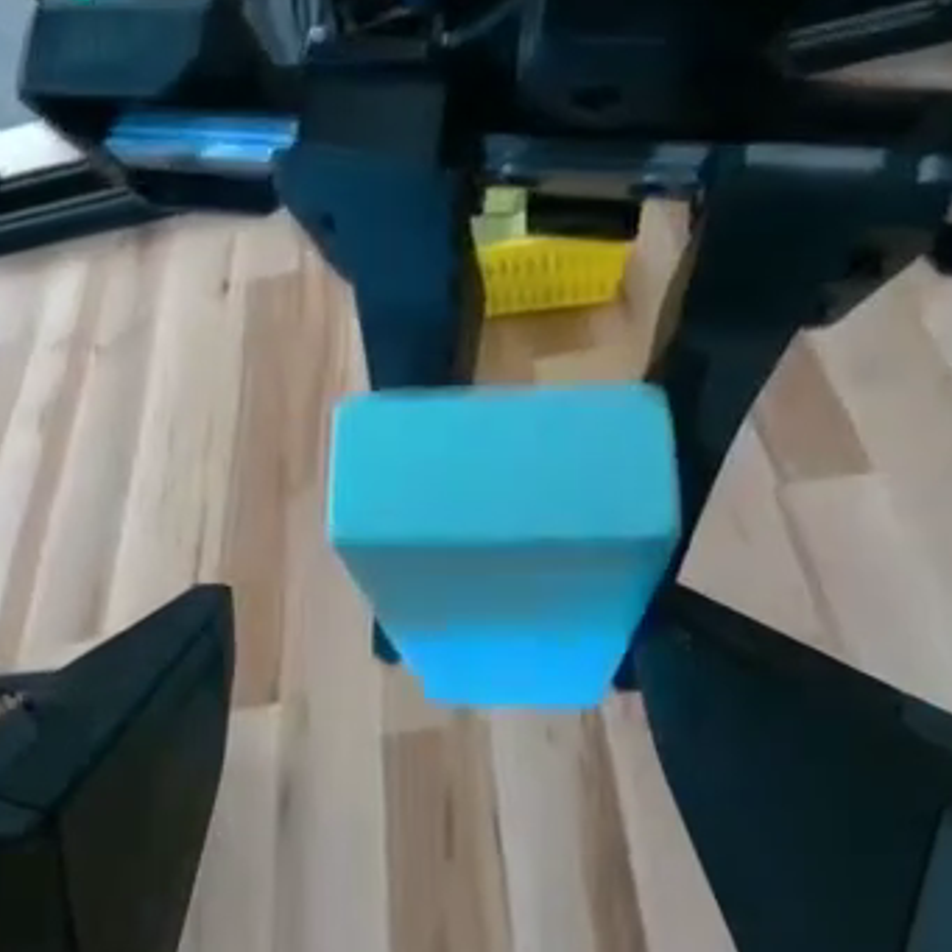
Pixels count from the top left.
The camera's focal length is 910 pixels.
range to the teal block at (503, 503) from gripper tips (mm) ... 36
